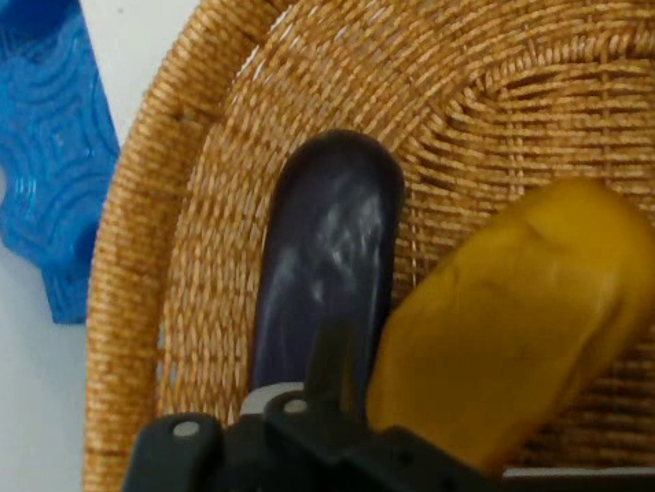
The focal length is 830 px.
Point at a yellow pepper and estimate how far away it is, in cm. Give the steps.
Location: (522, 316)
Endpoints: (449, 257), (576, 394)
Apparent span = sqrt((576 - 449)^2 + (394 - 257)^2) = 187 px
Real span: about 4.5 cm
Distance from the camera = focal length * real span / apparent span = 830 * 4.5 / 187 = 20.0 cm
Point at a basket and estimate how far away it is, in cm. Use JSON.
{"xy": [504, 51], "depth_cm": 26.0}
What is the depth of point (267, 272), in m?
0.25
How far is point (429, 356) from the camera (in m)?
0.21
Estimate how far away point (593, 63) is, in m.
0.25
